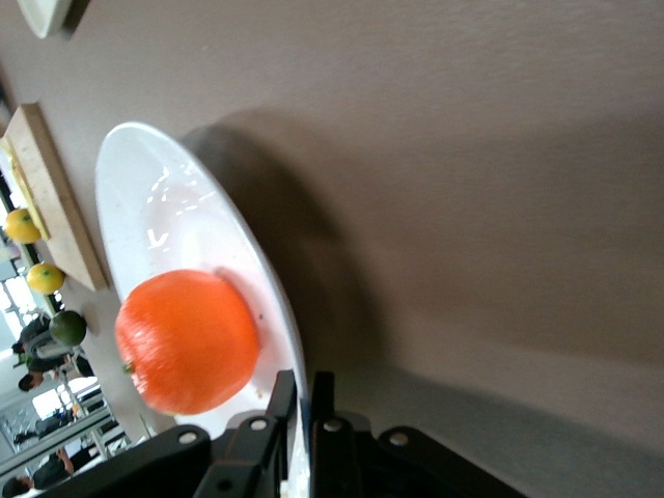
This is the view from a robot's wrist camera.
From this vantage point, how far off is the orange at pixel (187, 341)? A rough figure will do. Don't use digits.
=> One hundred seventy-five millimetres.
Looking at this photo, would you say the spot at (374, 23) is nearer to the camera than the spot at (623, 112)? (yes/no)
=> No.
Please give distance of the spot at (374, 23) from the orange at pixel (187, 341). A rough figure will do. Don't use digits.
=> One hundred forty-three millimetres.
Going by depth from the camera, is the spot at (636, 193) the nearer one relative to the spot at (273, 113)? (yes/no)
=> Yes.
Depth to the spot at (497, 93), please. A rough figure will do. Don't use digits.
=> Ninety millimetres.
